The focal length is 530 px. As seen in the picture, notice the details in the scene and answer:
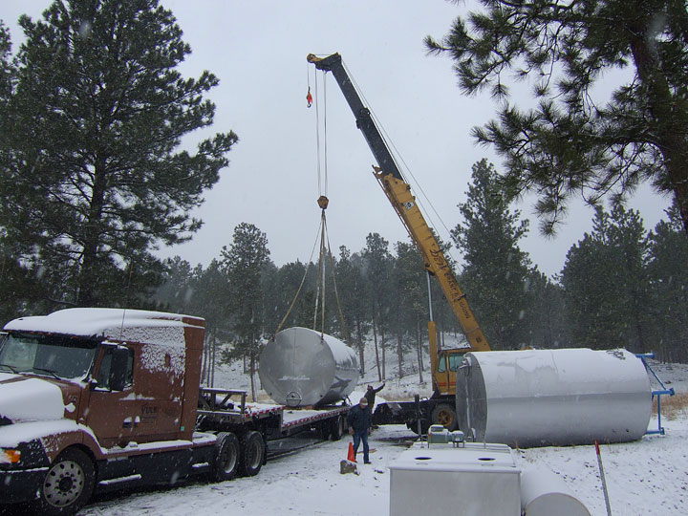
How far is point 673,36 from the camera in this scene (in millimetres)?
6844

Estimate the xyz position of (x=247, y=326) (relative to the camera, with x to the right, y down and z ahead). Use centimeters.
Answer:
(-711, 506, 3959)

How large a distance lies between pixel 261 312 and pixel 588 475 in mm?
37218

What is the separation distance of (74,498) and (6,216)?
1068cm

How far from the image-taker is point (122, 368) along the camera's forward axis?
845 centimetres

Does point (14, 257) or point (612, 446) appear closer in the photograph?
point (612, 446)

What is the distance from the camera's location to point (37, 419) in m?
7.38

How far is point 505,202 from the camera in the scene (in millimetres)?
7812

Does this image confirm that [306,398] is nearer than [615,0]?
No

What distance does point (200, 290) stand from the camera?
58.3 metres

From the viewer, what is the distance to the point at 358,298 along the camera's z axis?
2159 inches

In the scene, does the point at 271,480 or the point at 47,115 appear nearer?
the point at 271,480

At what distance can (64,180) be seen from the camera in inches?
661

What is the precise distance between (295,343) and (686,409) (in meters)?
16.0

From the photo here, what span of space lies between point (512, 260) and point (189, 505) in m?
29.8

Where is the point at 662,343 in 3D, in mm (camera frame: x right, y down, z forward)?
(33181, 8905, 55656)

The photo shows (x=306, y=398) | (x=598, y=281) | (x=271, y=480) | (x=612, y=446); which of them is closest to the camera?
(x=271, y=480)

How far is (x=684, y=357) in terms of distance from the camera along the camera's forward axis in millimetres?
68750

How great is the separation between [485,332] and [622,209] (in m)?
30.2

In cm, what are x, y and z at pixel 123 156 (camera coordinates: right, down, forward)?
(-699, -323, 1695)

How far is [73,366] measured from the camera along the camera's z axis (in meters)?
8.30

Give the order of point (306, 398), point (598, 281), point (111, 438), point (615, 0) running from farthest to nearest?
1. point (598, 281)
2. point (306, 398)
3. point (111, 438)
4. point (615, 0)

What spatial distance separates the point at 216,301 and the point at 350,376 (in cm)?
2875
